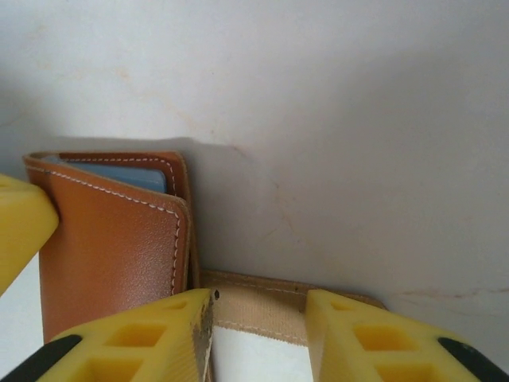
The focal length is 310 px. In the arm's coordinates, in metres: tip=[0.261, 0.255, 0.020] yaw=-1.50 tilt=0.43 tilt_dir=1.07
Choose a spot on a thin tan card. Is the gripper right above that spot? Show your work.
Thin tan card: pixel (254, 307)
Going straight down, the gripper lands at: (263, 294)
Offset right in the picture: about -0.003 m
Offset up in the picture: about -0.005 m
Picture right, in the arm's axes = (cos(yaw), sin(yaw)) = (cos(-1.50), sin(-1.50)) = (0.071, -0.997)
Picture up, in the arm's axes = (-sin(yaw), cos(yaw)) = (0.997, 0.071)
Move = offset right * picture right + offset up * picture up = -0.003 * (0.071, -0.997) + (-0.005) * (0.997, 0.071) = (-0.005, 0.003) m
Goal = tip + move = (0.261, 0.255) + (-0.005, 0.003) = (0.256, 0.258) m
Length of the move = sqrt((-0.005)^2 + 0.003^2) = 0.006 m
Lined up (within 0.02 m)? 0.006 < 0.02, so yes
